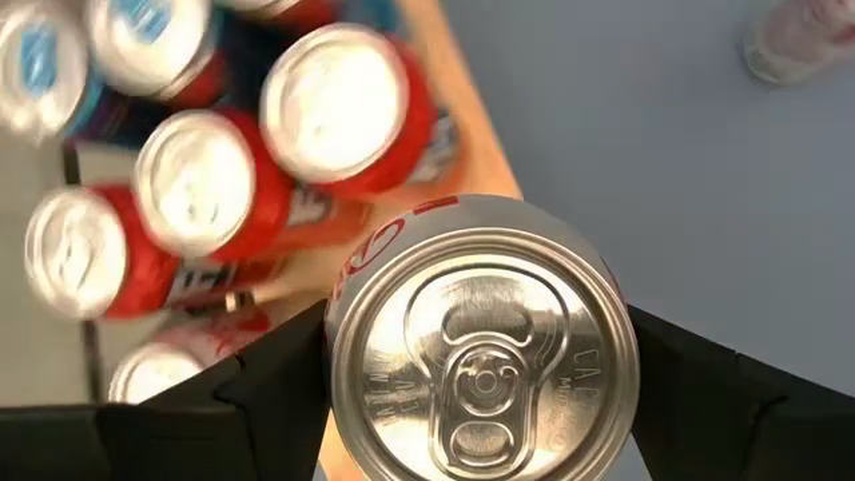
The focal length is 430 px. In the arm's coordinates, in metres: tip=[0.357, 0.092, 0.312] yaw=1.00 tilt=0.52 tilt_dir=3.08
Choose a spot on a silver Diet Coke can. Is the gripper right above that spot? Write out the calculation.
Silver Diet Coke can: pixel (481, 353)
Going straight down, the gripper lands at: (471, 320)
Gap right in the image ~ 0.005 m
Gap up in the image ~ -0.005 m
Image right, in the arm's axes = (cos(yaw), sin(yaw)) = (cos(1.00), sin(1.00)) = (0.540, 0.841)
Image up, in the arm's axes = (-sin(yaw), cos(yaw)) = (-0.841, 0.540)
Move = gap right * image right + gap up * image up = 0.005 * (0.540, 0.841) + (-0.005) * (-0.841, 0.540) = (0.007, 0.002) m
Target = tip + move = (0.357, 0.092) + (0.007, 0.002) = (0.364, 0.094) m
Length of the move = sqrt(0.007**2 + 0.002**2) = 0.007 m
Lined up (within 0.02 m)? 0.007 < 0.02, so yes
